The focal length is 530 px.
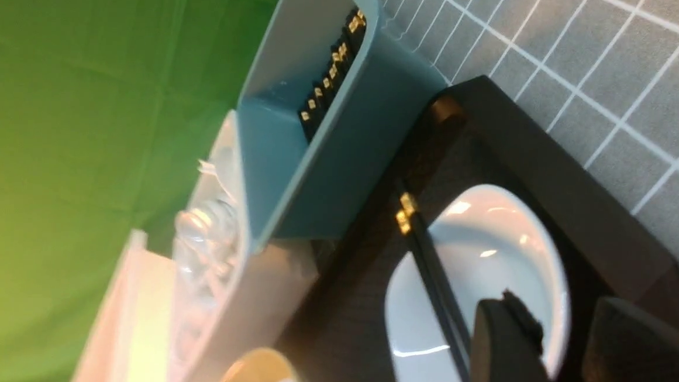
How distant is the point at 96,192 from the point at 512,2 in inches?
22.68

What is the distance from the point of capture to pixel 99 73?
630 millimetres

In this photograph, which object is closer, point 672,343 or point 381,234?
point 672,343

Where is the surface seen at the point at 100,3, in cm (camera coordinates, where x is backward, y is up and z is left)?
(-58.9, 20.4, 25.9)

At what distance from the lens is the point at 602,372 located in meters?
0.109

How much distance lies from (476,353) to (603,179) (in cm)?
20.4

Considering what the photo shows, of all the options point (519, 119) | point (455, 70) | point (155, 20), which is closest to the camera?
point (519, 119)

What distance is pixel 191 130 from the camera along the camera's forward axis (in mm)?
690

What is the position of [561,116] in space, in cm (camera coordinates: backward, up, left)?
(-30.0, 4.2, -12.6)

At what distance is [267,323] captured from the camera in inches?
19.35

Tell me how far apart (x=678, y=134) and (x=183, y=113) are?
1.856 feet

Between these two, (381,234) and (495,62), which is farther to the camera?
(381,234)

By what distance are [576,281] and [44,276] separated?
29.87 inches

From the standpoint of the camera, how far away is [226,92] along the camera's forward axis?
0.671m

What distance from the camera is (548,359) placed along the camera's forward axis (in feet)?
0.698

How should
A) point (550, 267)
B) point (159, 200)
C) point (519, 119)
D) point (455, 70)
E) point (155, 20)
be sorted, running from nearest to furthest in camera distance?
point (550, 267) < point (519, 119) < point (455, 70) < point (155, 20) < point (159, 200)

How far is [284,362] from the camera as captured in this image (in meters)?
0.325

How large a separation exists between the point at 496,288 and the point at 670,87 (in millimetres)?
129

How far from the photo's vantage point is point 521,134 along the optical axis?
27.3cm

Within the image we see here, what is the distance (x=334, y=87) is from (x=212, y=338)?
11.38 inches

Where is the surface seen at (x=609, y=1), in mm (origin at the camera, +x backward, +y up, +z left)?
(-292, 104, -149)

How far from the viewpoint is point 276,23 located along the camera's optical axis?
1.968 ft

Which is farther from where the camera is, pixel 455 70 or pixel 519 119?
pixel 455 70
